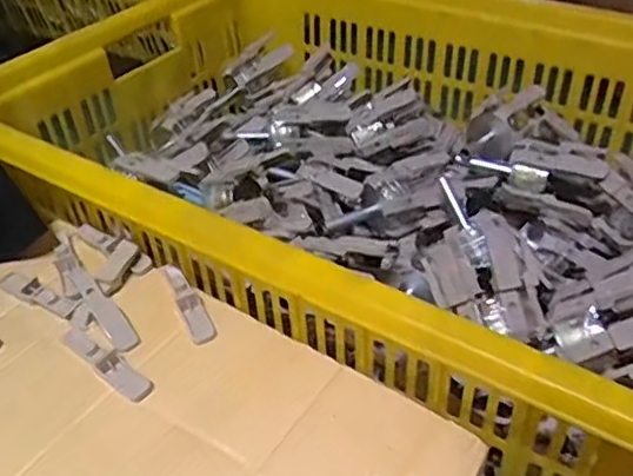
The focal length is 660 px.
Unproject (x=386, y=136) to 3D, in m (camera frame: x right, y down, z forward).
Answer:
(0.090, -0.130, 0.847)

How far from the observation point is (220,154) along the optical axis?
0.894 m

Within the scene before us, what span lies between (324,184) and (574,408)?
48.4cm

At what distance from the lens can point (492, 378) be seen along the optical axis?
0.408 m

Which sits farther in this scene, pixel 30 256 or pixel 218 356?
pixel 30 256

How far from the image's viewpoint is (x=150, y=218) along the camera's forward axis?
541 mm

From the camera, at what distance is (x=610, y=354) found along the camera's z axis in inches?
21.88

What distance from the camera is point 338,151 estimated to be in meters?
0.882

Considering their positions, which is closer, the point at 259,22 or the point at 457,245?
the point at 457,245

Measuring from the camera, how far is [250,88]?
3.444 ft

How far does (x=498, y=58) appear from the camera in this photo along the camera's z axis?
0.942 meters

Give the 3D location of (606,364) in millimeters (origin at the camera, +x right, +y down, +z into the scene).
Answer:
(249, 108, 567)

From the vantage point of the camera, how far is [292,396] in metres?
0.526

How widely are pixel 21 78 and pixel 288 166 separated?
1.109ft

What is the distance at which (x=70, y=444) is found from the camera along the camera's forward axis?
503 mm

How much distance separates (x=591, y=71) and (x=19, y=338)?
755 millimetres

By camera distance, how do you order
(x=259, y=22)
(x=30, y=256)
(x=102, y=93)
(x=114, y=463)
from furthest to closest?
1. (x=259, y=22)
2. (x=102, y=93)
3. (x=30, y=256)
4. (x=114, y=463)

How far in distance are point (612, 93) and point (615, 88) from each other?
0.034 ft

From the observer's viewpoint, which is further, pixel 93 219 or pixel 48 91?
pixel 48 91

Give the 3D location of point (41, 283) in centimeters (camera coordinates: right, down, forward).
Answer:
(-26.2, 4.3, 63.2)

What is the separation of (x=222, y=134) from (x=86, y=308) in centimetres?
36.0

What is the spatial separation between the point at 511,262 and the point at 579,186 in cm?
33.1

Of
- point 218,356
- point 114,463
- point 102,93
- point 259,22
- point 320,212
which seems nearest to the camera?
point 114,463
